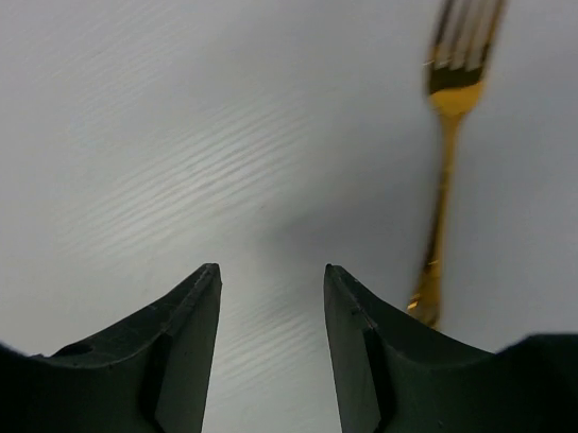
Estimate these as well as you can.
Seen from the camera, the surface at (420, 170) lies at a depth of 0.197 m.
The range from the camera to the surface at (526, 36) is 0.188 m.
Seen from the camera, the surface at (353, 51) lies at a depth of 0.192 m.
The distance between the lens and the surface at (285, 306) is 0.207 m.
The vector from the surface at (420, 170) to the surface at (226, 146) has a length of 0.091 m.
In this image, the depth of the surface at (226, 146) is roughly 0.199 m.
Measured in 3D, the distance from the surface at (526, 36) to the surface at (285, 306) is 0.165 m.
